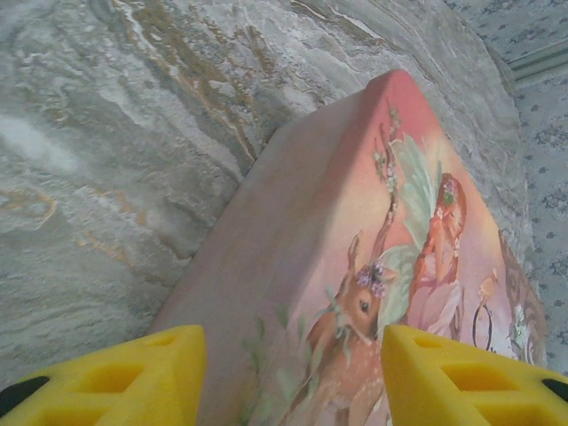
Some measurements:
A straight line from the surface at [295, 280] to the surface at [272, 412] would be 0.04 metres long.
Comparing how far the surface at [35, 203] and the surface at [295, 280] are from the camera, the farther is the surface at [35, 203].
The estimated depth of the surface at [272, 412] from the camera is 0.09 metres.
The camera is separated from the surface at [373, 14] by 0.32 metres.
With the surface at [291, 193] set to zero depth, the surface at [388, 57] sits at 0.19 metres.
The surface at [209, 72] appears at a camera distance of 0.19 metres.
